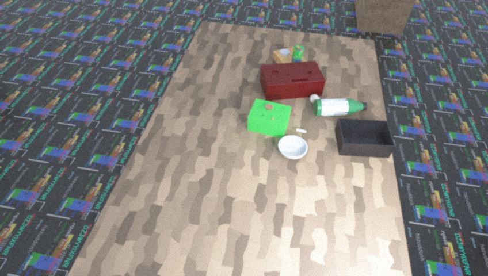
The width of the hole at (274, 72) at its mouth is 1.1 inches.
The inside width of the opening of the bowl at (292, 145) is 3.2 inches.
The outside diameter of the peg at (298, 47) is 1.5 inches.
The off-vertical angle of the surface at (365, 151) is 0 degrees.
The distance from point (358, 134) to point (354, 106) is 3.8 inches.
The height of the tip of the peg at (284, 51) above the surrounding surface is 0.4 inches.
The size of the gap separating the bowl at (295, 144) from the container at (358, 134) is 3.9 inches.
